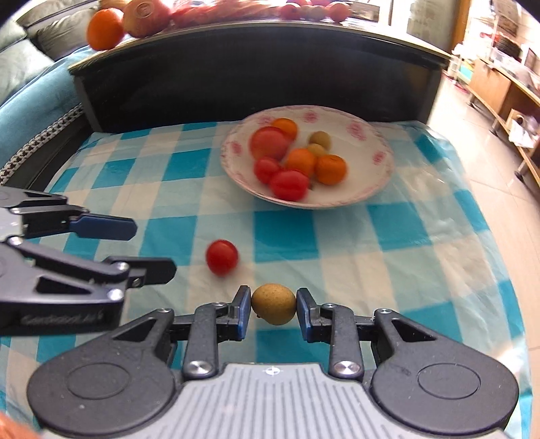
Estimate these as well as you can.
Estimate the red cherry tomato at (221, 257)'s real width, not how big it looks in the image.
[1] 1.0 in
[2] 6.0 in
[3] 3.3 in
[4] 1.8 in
[1]
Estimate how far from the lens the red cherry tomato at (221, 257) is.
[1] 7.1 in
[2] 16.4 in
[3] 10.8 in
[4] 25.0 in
[1]
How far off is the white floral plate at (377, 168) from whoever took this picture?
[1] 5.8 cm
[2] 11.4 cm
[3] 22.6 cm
[3]
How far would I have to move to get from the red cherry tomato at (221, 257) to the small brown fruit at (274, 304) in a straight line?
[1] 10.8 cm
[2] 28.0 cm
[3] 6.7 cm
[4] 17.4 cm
[3]
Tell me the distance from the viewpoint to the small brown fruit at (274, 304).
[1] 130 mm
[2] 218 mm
[1]
